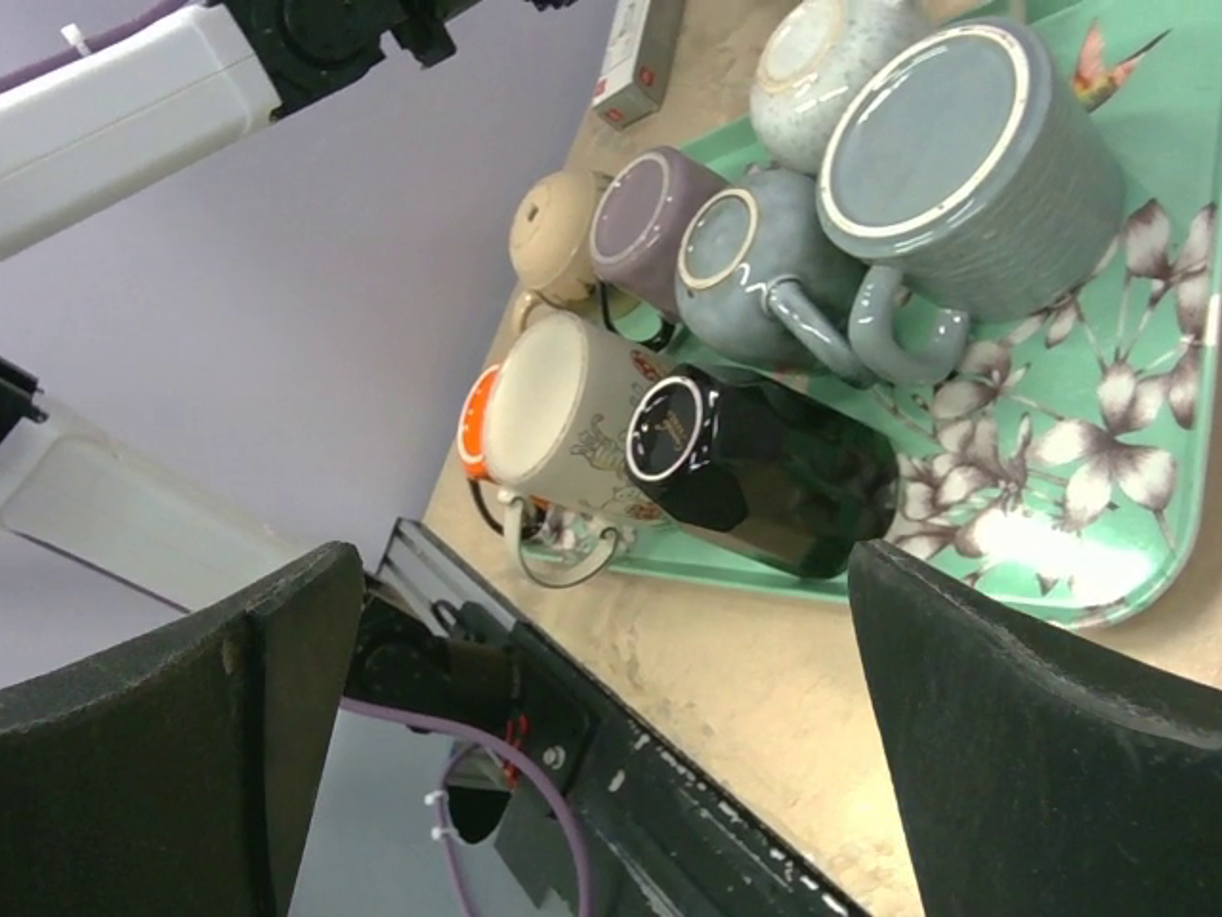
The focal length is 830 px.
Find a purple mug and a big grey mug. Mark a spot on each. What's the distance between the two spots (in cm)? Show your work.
Purple mug: at (648, 211), depth ~ 46.3 cm
Big grey mug: at (972, 163), depth ~ 30.2 cm
Gap in the image plane ~ 11.7 cm
Depth gap = 46.3 - 30.2 = 16.1 cm
Distance = sqrt(gap in the image plane**2 + depth gap**2) = sqrt(11.7**2 + 16.1**2) = 19.9 cm
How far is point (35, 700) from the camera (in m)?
0.08
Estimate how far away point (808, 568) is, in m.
0.40
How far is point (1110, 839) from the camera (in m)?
0.07
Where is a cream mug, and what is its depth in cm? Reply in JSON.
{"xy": [564, 430], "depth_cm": 42.1}
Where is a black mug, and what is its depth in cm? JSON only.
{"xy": [705, 449], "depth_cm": 33.1}
